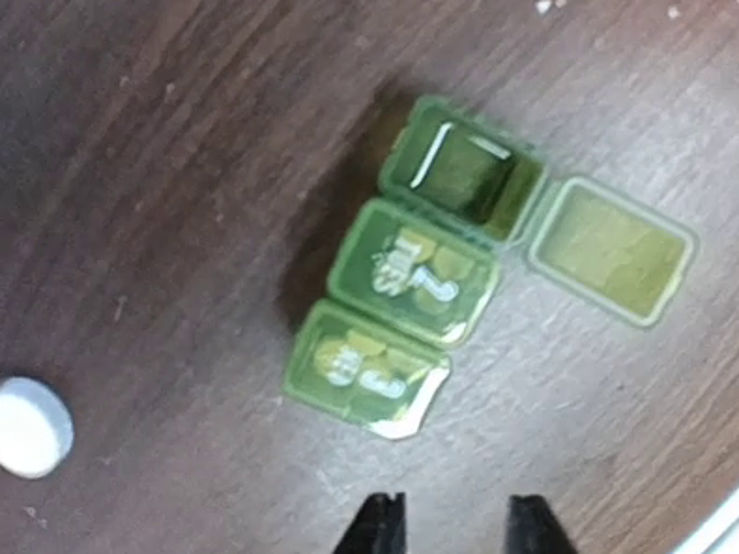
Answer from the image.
Which half of a mirrored copy of this photo contains the round white cap at (25, 422), left or right?
right
From the camera's view, which way, left or right, would the round white cap at (25, 422) need to slide to meet the gripper?
right
